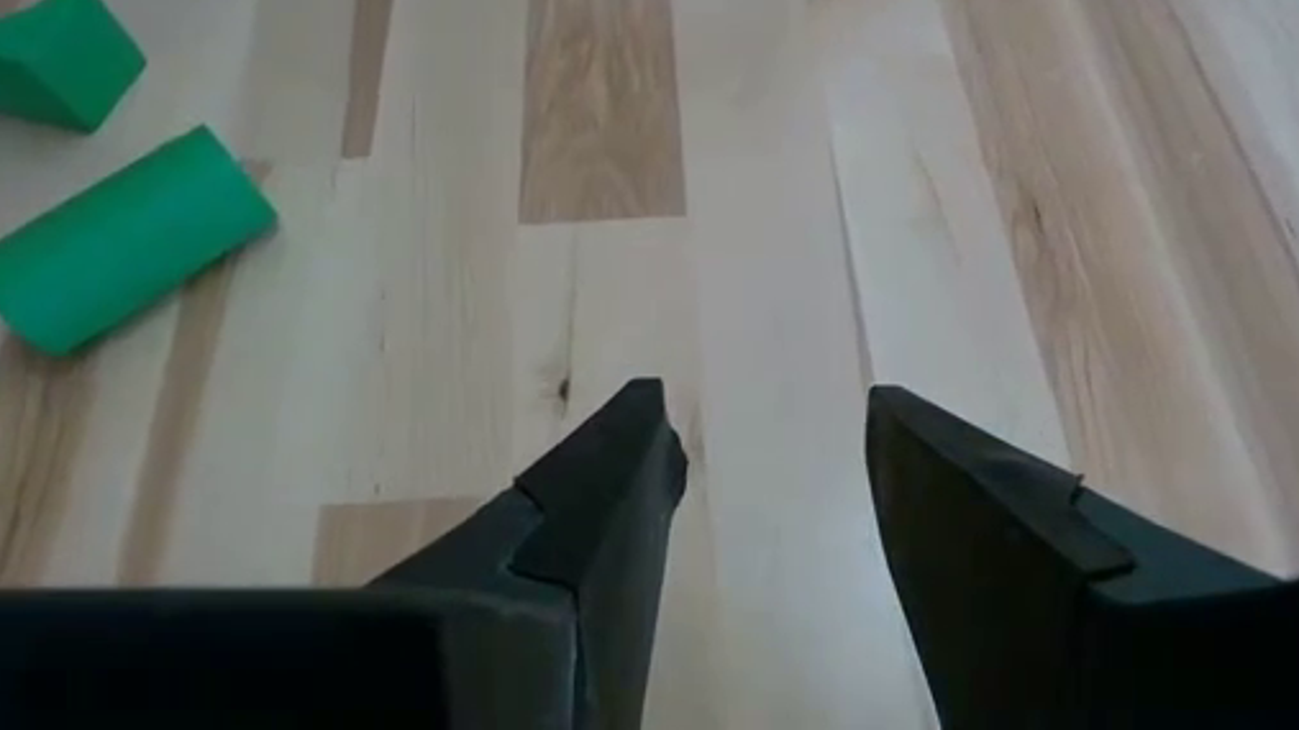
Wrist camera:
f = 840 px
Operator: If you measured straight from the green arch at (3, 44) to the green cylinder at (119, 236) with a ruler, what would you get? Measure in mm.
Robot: 73
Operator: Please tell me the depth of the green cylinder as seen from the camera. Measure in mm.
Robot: 197
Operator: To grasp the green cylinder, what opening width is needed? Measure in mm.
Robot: 30
